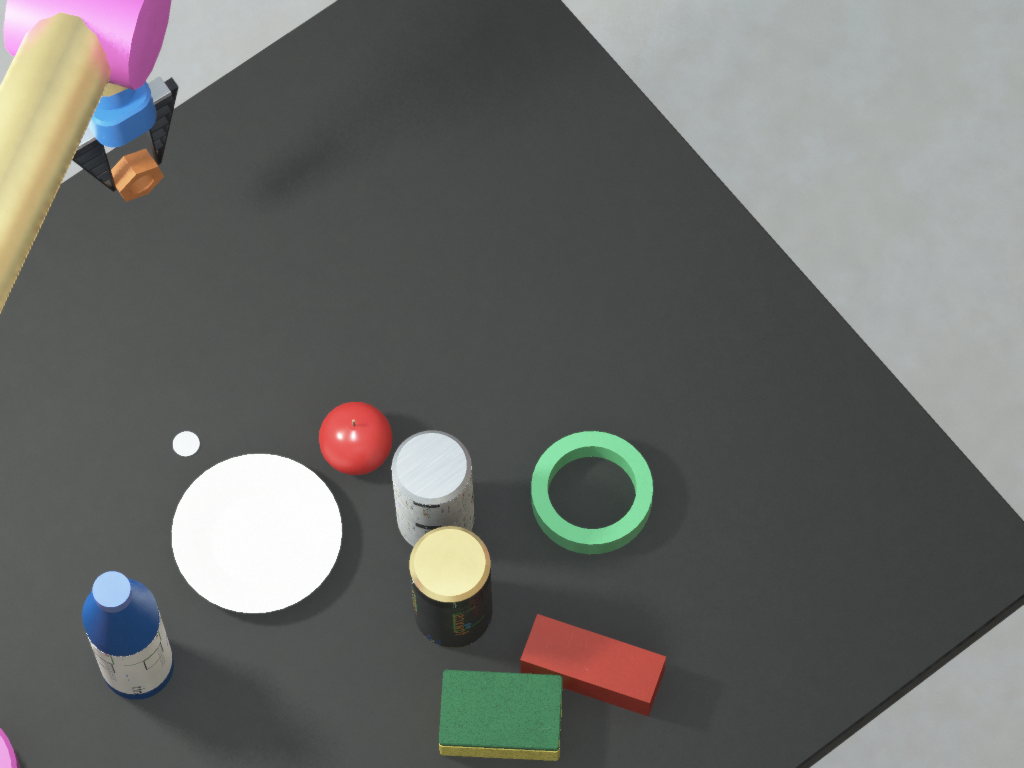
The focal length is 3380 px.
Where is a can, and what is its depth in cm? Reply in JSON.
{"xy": [451, 586], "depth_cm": 273.7}
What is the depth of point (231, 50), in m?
4.005
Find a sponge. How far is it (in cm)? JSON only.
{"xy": [500, 715], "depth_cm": 278.6}
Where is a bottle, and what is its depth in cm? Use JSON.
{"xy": [127, 636], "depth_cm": 270.2}
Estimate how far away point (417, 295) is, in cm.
297.5
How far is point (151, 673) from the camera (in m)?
2.785
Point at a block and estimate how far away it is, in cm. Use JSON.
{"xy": [594, 664], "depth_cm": 280.0}
